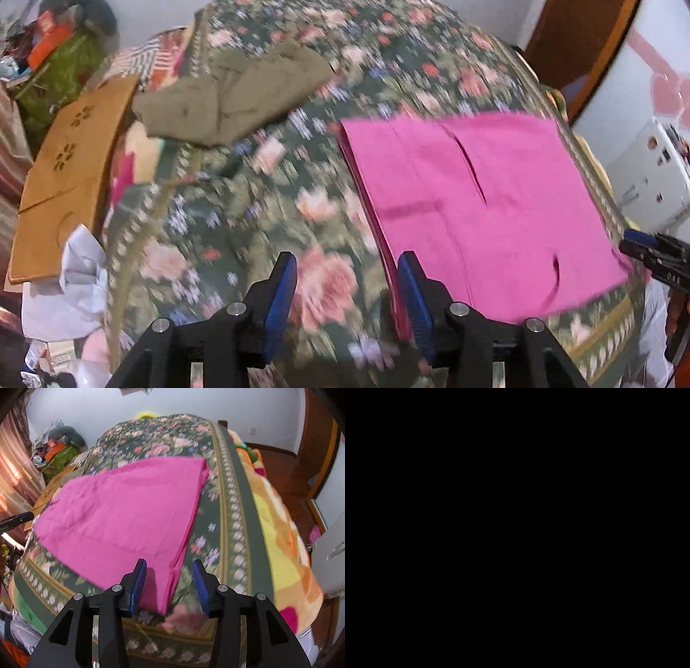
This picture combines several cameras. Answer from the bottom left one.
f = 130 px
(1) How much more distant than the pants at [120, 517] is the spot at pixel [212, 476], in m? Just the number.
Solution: 0.05
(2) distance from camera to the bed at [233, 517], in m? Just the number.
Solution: 0.18
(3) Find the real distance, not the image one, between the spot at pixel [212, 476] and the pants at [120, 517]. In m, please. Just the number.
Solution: 0.19
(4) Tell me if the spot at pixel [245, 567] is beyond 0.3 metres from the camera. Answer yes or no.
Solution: no
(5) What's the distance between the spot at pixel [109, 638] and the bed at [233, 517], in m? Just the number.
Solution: 0.20
